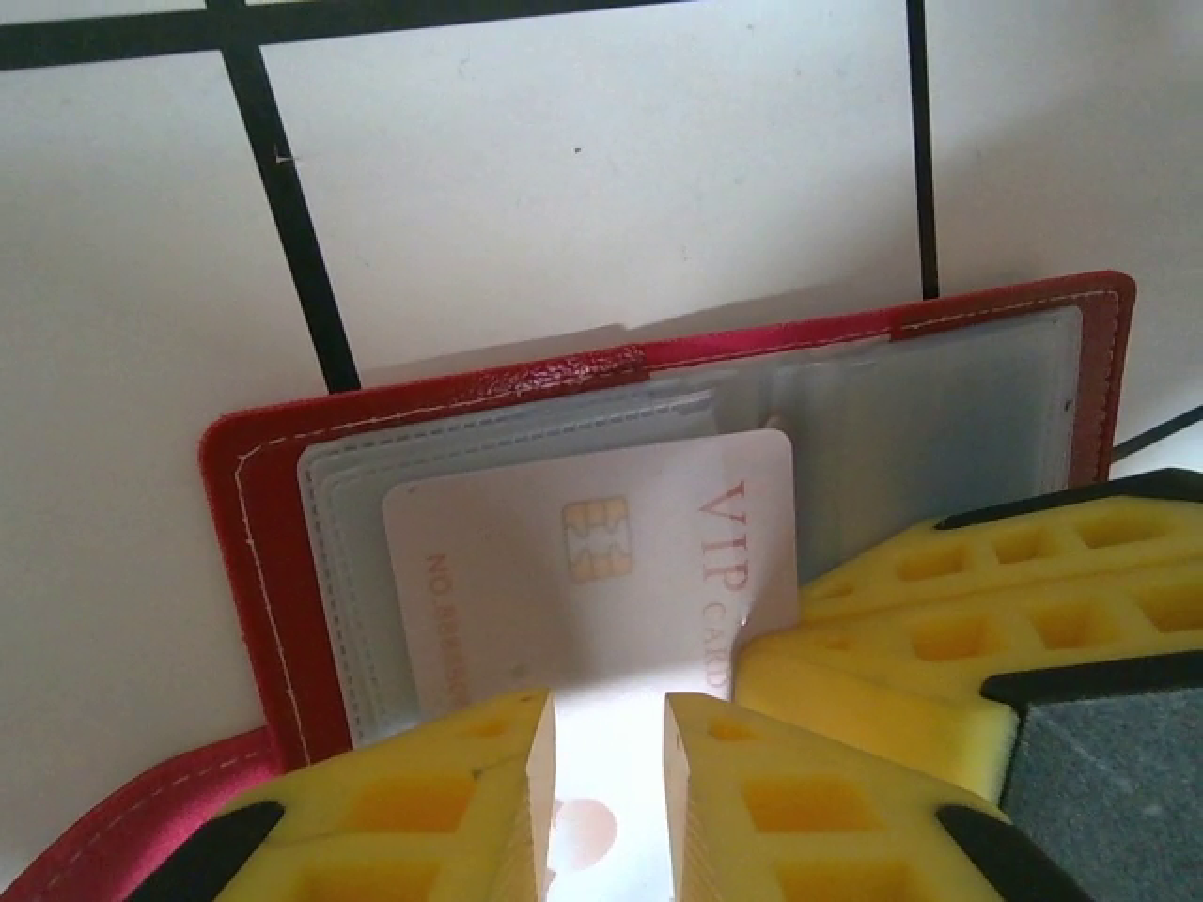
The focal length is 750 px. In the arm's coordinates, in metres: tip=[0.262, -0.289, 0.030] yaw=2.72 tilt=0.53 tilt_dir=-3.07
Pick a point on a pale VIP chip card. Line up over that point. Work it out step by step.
Pale VIP chip card: at (562, 604)
Going straight down, the gripper lands at: (570, 683)
Error right in the picture ~ -0.001 m
Error up in the picture ~ 0.013 m
Picture right, in the arm's axes = (cos(yaw), sin(yaw)) = (cos(2.72), sin(2.72)) = (-0.912, 0.409)
Picture up, in the arm's axes = (-sin(yaw), cos(yaw)) = (-0.409, -0.912)
Move = error right * picture right + error up * picture up = -0.001 * (-0.912, 0.409) + 0.013 * (-0.409, -0.912) = (-0.004, -0.012) m
Goal = tip + move = (0.262, -0.289) + (-0.004, -0.012) = (0.258, -0.301) m
Length of the move = sqrt((-0.004)**2 + (-0.012)**2) = 0.013 m
Lined up already (within 0.02 m)? 0.013 < 0.02, so yes
